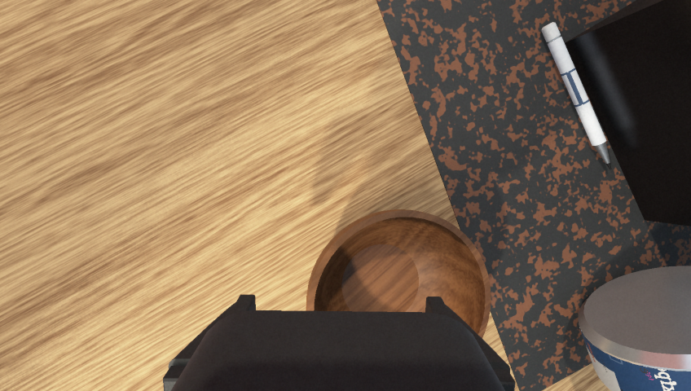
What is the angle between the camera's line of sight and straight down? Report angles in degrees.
11
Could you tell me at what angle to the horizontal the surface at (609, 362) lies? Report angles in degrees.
88
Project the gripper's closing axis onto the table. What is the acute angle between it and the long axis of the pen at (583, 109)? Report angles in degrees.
60
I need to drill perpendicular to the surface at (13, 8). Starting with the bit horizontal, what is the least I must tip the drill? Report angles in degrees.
90
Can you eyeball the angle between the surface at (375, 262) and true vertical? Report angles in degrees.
90
